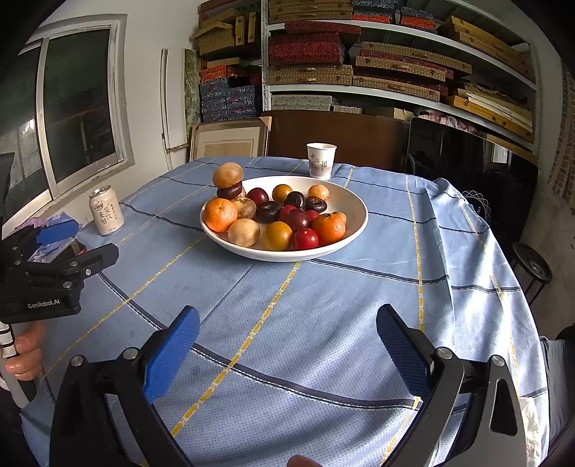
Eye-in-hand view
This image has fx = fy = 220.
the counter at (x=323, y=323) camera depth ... 0.207 m
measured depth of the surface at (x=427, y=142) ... 0.938 m
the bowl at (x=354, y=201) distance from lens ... 0.361 m
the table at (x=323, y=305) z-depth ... 0.226 m
